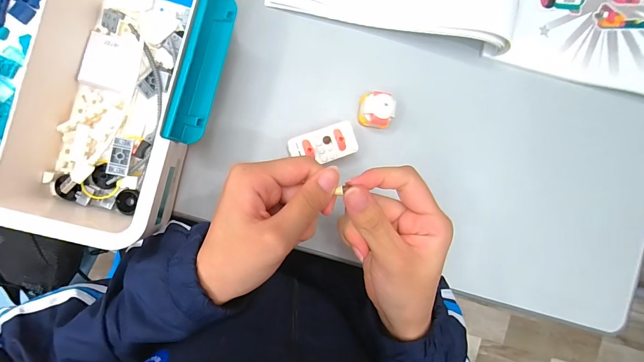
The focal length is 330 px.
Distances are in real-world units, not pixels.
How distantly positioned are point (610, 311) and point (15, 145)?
60.5cm

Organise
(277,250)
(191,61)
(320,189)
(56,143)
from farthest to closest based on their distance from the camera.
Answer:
(56,143) > (191,61) > (320,189) > (277,250)

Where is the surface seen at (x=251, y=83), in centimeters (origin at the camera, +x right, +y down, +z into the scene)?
(-7.0, -9.5, 32.4)

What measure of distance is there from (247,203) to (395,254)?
103mm

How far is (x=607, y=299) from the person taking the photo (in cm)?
40.4

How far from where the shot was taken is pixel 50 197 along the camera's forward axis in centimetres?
27.6

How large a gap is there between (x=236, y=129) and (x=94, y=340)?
20.8 centimetres

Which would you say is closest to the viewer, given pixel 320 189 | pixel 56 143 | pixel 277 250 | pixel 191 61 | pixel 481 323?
pixel 277 250

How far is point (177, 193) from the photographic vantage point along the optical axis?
30.7cm

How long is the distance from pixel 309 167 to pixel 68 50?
223 mm

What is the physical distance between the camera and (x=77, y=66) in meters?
0.274

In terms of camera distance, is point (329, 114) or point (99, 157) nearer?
point (99, 157)

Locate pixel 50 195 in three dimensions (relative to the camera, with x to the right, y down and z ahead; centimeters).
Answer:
(-23.8, 1.3, 27.6)

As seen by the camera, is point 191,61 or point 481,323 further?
point 481,323

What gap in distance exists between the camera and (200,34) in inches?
9.83

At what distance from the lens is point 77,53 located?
27.1 cm

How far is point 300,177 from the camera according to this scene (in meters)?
0.219

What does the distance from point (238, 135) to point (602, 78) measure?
40.1 centimetres

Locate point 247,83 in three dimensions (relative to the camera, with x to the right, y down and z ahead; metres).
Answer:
(-0.074, -0.095, 0.322)

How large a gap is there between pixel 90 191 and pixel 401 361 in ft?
0.965

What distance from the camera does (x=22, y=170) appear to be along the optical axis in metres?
0.243

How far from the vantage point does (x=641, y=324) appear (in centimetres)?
122.0
